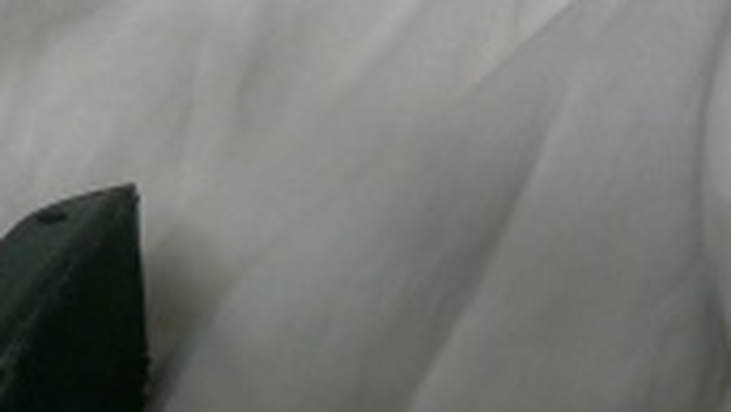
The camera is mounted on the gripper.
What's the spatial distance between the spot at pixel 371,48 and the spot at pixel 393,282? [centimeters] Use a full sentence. In the real scene, the spot at pixel 371,48 and the spot at pixel 393,282 are separated by 4.0 cm, point to point.
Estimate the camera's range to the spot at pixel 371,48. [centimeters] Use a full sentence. The image puts the spot at pixel 371,48 at a depth of 12.8 cm.
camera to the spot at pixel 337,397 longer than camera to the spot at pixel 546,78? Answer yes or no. No
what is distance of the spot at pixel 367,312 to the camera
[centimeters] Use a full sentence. The spot at pixel 367,312 has a depth from the camera of 10.0 cm.
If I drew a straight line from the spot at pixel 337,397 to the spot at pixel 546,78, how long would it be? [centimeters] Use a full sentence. The distance separating the spot at pixel 337,397 and the spot at pixel 546,78 is roughly 5.2 cm.
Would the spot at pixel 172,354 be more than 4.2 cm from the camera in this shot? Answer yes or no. Yes
